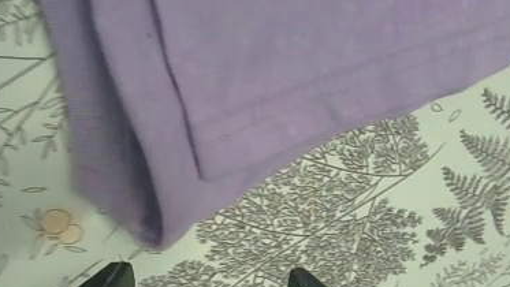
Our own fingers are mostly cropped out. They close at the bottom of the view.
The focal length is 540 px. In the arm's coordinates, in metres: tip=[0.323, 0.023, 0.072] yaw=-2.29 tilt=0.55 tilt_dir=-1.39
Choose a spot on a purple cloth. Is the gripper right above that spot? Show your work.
Purple cloth: pixel (238, 22)
Spot straight below the gripper: (166, 218)
Offset right in the picture: about 0.025 m
Offset up in the picture: about 0.062 m
Picture right, in the arm's axes = (cos(yaw), sin(yaw)) = (cos(-2.29), sin(-2.29)) = (-0.659, -0.752)
Picture up, in the arm's axes = (-sin(yaw), cos(yaw)) = (0.752, -0.659)
Move = offset right * picture right + offset up * picture up = 0.025 * (-0.659, -0.752) + 0.062 * (0.752, -0.659) = (0.030, -0.060) m
New position = tip + move = (0.323, 0.023) + (0.030, -0.060) = (0.353, -0.037) m
Distance to move = sqrt(0.030^2 + (-0.060)^2) = 0.067 m
Lined up (within 0.02 m)? 0.067 >= 0.02, so no
